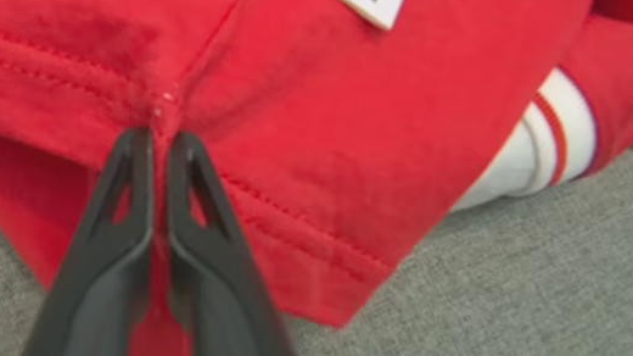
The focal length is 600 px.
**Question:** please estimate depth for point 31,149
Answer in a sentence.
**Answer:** The camera sees point 31,149 at a depth of 11.6 cm.

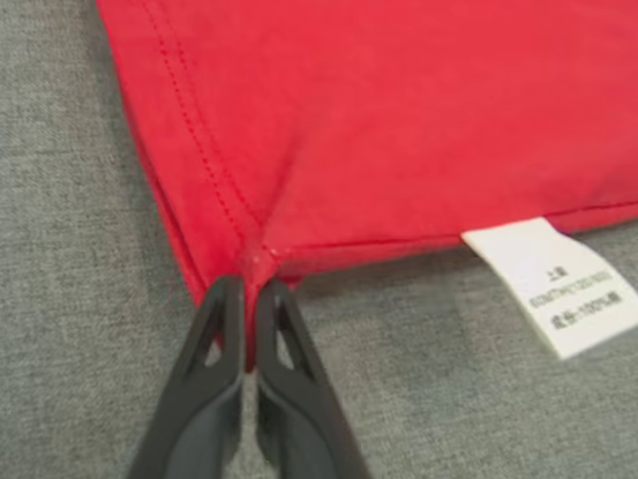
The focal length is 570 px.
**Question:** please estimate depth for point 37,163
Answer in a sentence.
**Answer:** The camera sees point 37,163 at a depth of 12.1 cm.

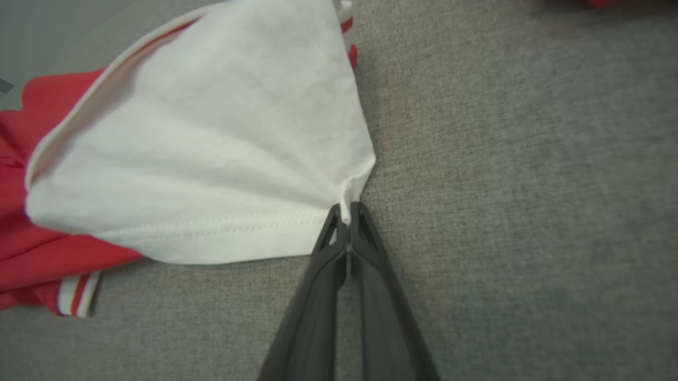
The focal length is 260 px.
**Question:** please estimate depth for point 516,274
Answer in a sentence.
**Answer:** The camera sees point 516,274 at a depth of 7.4 cm.

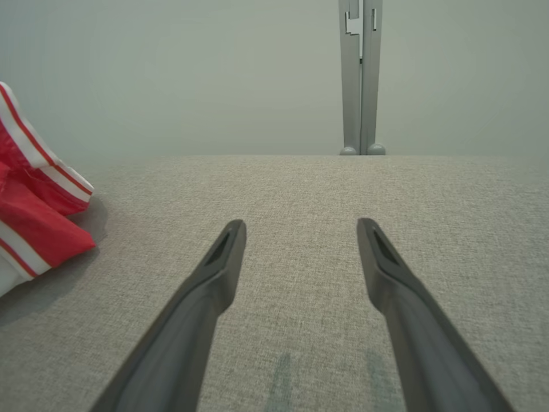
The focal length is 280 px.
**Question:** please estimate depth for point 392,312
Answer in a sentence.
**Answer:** The camera sees point 392,312 at a depth of 7.5 cm.

